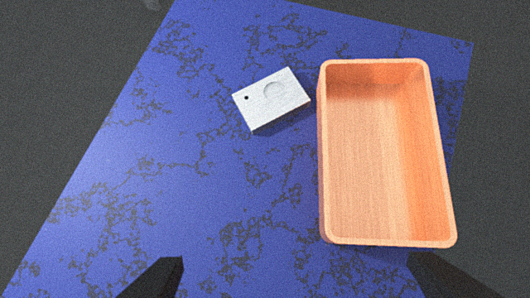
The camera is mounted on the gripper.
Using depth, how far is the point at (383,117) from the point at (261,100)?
around 17.6 centimeters
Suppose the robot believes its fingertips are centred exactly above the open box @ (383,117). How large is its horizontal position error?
around 16.4 centimeters
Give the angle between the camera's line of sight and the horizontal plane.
around 71°
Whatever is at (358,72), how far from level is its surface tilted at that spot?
around 90°
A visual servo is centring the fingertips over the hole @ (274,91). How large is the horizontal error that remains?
around 21.8 centimeters
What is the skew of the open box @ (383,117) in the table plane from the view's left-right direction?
around 88°
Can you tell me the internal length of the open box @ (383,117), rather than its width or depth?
around 22.3 centimeters
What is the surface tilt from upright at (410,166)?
around 90°
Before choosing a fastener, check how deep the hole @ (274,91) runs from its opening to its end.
around 0.4 centimeters
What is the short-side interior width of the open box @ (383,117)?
around 12.6 centimeters
